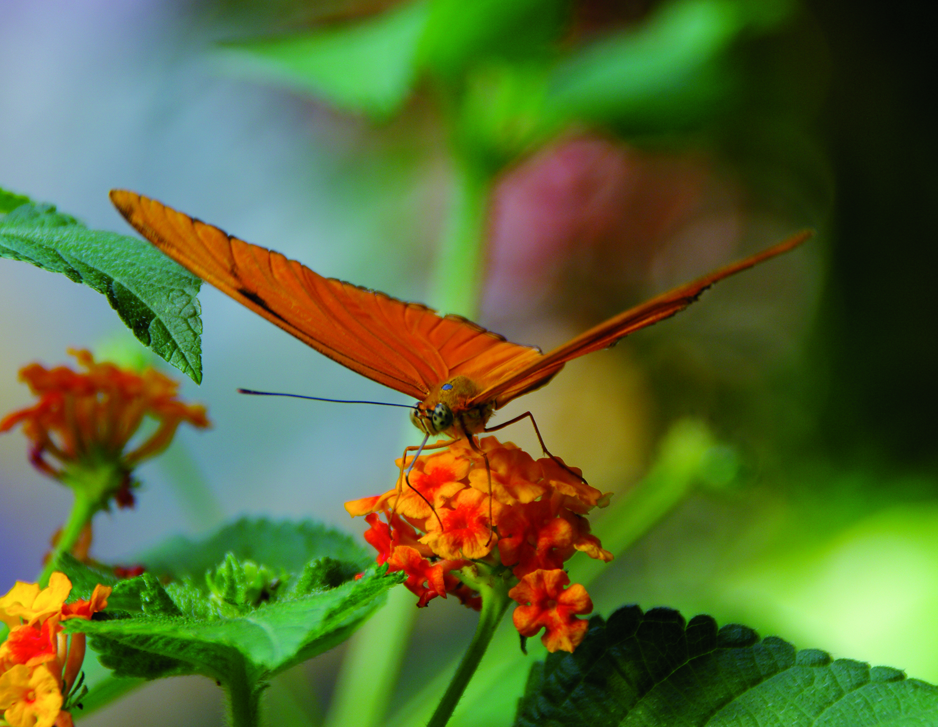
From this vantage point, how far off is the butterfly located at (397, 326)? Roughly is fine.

152 millimeters

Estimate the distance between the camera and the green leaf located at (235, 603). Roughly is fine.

137 millimeters

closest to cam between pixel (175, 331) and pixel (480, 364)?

pixel (175, 331)

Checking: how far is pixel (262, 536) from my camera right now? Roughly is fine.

175 millimeters

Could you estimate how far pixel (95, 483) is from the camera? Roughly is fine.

174 millimeters

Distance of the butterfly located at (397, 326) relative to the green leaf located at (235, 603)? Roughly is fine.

38 millimeters

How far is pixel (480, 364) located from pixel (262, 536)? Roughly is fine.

39 millimeters

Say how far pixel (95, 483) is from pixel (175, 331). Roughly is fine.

57 millimeters

